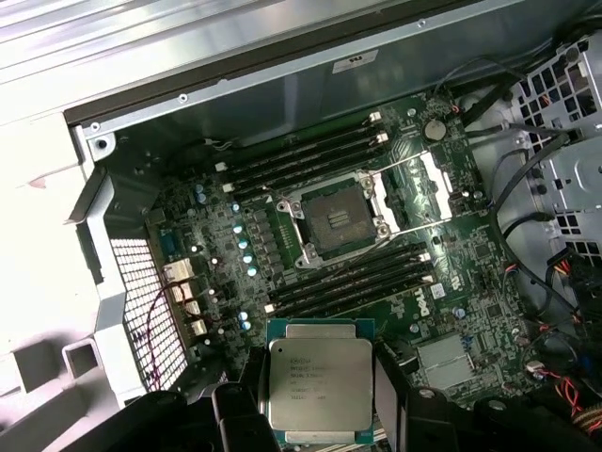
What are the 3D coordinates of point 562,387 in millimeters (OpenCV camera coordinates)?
(232, 136, 324)

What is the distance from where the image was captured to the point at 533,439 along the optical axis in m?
0.089

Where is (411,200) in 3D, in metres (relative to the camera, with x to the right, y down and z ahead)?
(0.107, -0.031, 0.353)

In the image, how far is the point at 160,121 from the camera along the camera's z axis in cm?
23.6

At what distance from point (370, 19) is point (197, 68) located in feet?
0.321

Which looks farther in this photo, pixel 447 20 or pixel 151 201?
pixel 151 201

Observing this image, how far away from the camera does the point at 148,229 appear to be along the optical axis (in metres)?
0.318

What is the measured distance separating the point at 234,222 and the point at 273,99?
12.9 centimetres

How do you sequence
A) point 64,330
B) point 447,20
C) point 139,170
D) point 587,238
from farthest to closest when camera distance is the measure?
point 64,330
point 587,238
point 139,170
point 447,20

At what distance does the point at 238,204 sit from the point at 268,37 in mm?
173

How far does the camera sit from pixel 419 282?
0.339 metres

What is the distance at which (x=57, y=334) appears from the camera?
1.179ft

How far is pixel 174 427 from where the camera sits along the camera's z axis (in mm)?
96

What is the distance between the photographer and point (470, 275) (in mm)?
354

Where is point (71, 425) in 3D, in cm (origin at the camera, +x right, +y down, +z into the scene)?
(-20.7, 17.4, 33.5)

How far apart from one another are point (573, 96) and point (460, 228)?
0.139 meters

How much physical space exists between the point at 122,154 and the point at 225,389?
187 millimetres

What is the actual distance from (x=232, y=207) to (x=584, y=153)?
286 mm

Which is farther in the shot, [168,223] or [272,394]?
[168,223]

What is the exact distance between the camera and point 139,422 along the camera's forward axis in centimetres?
9.0

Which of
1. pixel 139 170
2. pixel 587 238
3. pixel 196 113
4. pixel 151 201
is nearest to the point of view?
pixel 196 113

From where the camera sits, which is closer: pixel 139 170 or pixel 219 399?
pixel 219 399

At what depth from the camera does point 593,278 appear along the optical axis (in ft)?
0.878
